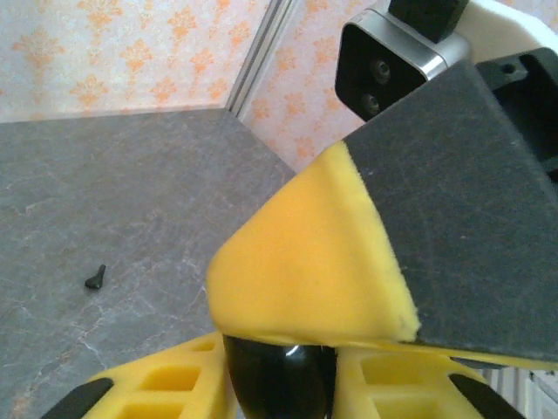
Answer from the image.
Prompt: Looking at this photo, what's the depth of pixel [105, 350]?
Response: 12.5 inches

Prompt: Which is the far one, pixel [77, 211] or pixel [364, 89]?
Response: pixel [77, 211]

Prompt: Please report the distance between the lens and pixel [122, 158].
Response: 20.1 inches

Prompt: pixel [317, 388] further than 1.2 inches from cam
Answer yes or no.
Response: yes

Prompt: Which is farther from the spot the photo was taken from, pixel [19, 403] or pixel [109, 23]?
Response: pixel [109, 23]

